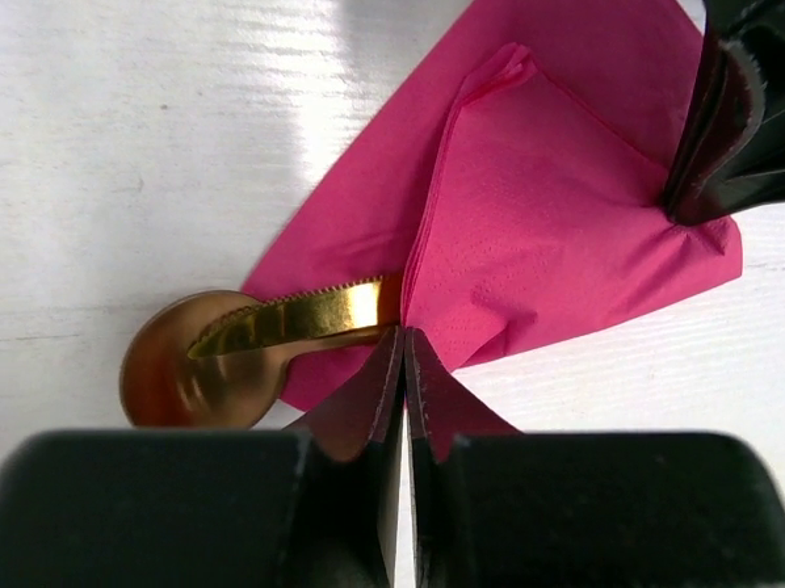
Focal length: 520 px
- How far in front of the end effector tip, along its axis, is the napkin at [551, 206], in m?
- 0.056 m
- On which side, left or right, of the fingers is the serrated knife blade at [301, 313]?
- left
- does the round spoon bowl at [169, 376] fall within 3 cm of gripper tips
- nope
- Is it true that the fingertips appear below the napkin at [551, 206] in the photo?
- yep
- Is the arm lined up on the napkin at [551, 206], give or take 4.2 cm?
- nope
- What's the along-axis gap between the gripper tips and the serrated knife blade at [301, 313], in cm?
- 1.7 cm
